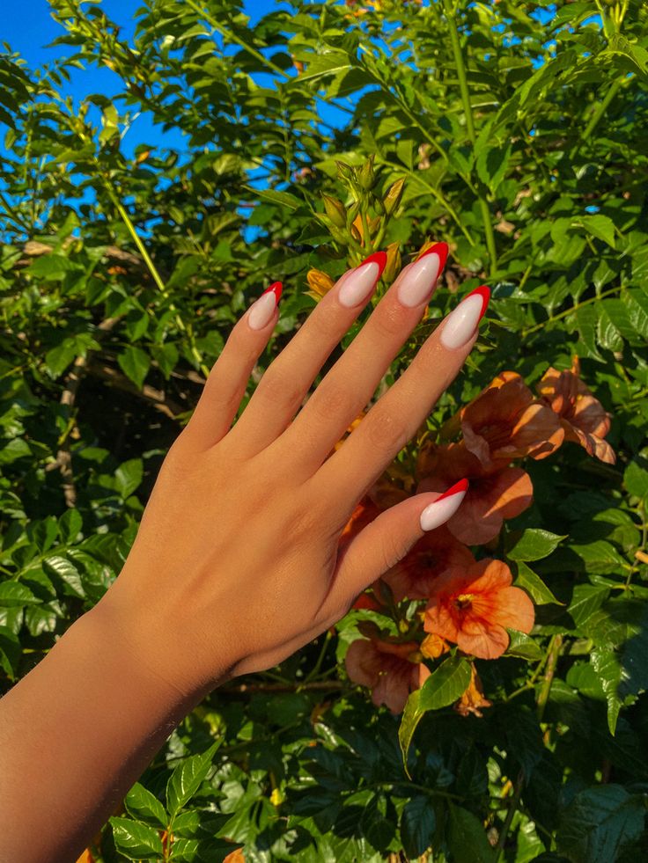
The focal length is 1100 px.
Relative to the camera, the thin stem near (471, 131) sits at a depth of 64.0 centimeters.
